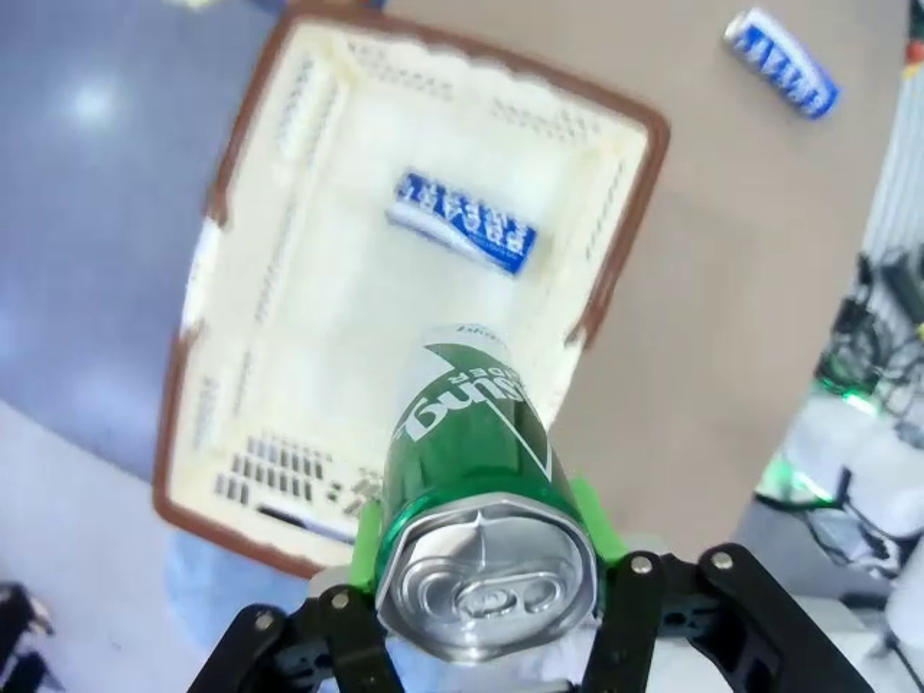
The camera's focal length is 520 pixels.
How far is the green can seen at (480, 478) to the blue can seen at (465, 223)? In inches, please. Somewhere around 14.2in.
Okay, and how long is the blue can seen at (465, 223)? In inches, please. I'd say 5.0in.
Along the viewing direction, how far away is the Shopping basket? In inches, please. I'd estimate 11.4in.
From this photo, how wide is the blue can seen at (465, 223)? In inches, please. 2.0in
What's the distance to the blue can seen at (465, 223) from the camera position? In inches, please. 17.2in.
